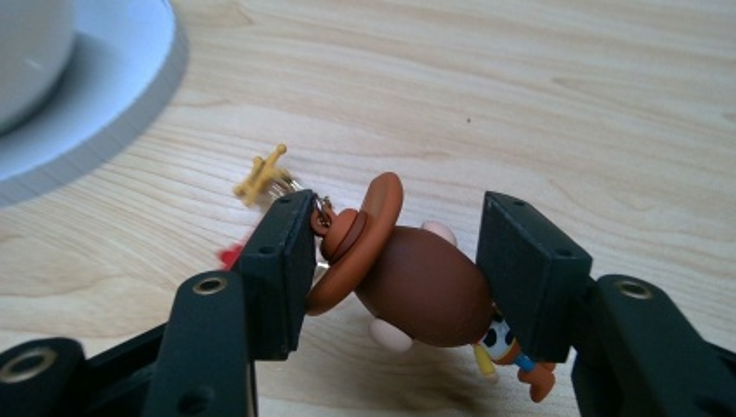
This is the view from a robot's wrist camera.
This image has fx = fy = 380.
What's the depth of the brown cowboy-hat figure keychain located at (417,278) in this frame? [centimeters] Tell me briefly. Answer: The camera is separated from the brown cowboy-hat figure keychain located at (417,278) by 8.9 cm.
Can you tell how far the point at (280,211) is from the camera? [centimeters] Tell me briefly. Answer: The point at (280,211) sits 9.0 cm from the camera.
